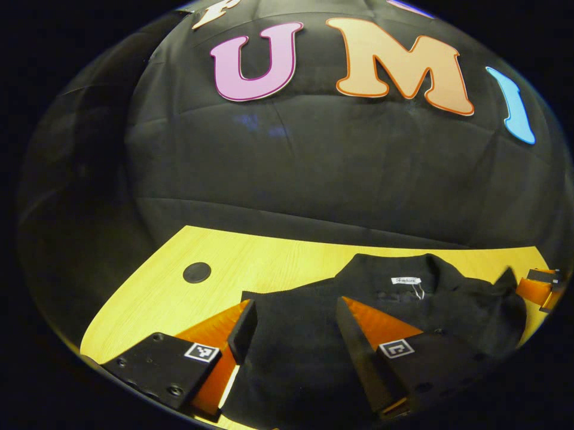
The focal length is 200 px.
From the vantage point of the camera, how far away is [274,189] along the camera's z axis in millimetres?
481

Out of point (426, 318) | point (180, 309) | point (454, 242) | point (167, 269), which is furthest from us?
point (454, 242)

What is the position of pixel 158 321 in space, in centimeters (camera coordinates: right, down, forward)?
(-17.5, 16.1, 17.1)

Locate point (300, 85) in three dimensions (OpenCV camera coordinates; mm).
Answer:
(27, -337, 338)

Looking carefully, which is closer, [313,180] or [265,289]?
[265,289]

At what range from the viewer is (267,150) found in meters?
0.44

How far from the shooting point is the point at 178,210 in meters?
0.60

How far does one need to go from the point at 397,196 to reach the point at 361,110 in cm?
23.6

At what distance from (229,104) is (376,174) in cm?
42.4

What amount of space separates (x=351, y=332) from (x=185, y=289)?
0.797 ft

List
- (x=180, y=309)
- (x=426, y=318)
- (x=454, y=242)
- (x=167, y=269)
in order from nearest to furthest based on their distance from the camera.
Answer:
(x=426, y=318), (x=180, y=309), (x=167, y=269), (x=454, y=242)

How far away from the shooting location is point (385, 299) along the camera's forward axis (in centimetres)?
19.6

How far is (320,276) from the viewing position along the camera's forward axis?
0.27 metres

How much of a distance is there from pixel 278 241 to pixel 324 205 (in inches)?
6.74

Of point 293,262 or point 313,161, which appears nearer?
point 293,262

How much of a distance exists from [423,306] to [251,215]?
1.575 feet

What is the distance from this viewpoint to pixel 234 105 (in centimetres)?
40.8

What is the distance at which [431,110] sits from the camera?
10.14 inches

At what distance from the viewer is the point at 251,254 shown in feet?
1.05

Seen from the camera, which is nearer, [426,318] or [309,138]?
[426,318]

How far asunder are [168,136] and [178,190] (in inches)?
8.51

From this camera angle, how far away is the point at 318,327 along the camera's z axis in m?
0.17

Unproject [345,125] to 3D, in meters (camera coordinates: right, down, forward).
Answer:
(0.125, -0.221, 0.355)
